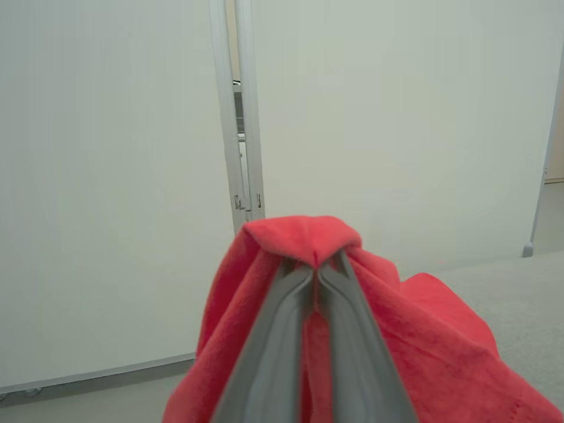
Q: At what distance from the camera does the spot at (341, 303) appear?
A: About 2.9 inches
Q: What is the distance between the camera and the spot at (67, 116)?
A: About 24.1 inches
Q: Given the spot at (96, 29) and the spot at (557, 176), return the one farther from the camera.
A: The spot at (557, 176)
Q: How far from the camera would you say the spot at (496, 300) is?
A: About 17.0 inches
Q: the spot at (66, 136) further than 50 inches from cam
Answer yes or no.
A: No
